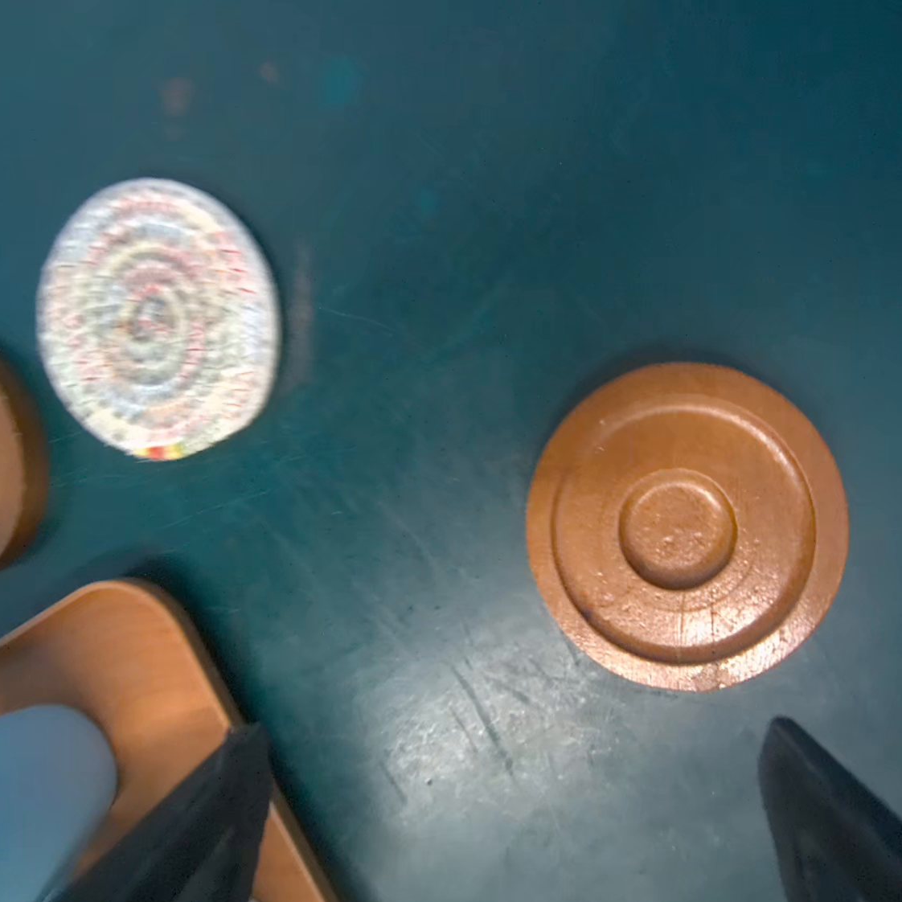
Give the along-axis distance from the fingertip plane to the brown wooden coaster at [688, 500]. Answer: 4.1 in
which way to nudge the arm for the brown wooden coaster at [688, 500], left or right Answer: Right
